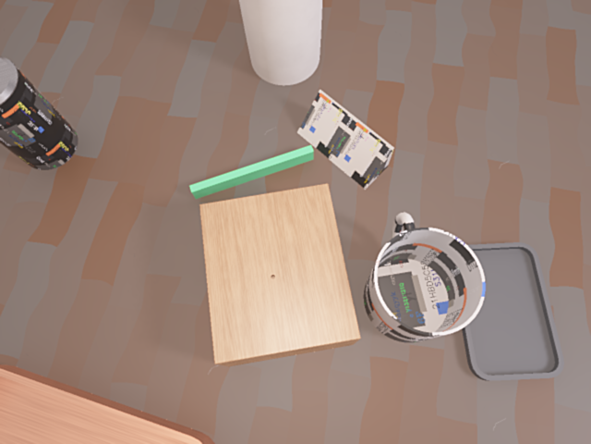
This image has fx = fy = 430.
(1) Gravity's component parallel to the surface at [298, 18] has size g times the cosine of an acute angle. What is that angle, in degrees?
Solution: 0°.
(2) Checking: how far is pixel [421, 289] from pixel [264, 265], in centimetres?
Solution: 16.7 centimeters.
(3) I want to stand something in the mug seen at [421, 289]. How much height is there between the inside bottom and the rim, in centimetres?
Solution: 8.7 centimeters.
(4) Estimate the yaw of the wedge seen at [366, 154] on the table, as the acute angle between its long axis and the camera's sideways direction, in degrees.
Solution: 45°.
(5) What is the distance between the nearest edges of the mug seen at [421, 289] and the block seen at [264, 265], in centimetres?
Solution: 1.8 centimeters.
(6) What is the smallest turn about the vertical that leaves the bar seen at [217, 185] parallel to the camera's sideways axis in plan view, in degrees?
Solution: 20°.
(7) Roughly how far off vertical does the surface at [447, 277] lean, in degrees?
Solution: 1°.
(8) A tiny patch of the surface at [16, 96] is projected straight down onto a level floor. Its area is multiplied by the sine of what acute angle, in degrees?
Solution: 1°.
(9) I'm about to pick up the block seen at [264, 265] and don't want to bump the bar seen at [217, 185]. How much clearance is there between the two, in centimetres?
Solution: 4.1 centimeters.
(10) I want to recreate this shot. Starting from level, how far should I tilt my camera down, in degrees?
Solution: 70°.
